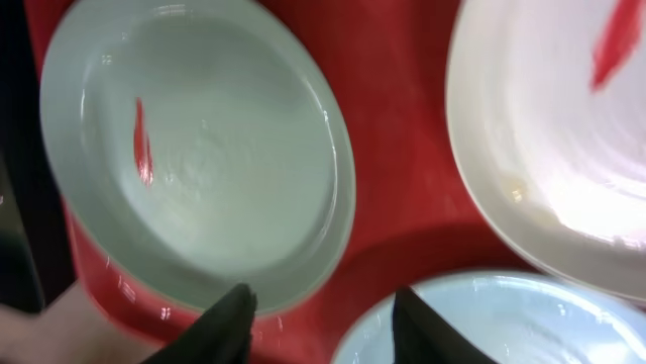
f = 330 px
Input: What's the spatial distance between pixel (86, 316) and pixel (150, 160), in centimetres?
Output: ~18.6 cm.
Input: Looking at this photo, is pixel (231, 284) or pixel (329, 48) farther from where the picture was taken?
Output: Pixel (231, 284).
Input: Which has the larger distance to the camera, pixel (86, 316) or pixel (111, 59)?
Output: Pixel (86, 316).
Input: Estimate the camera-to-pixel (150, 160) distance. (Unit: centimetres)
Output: ~20.7 cm.
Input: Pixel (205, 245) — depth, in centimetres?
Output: ~21.9 cm.
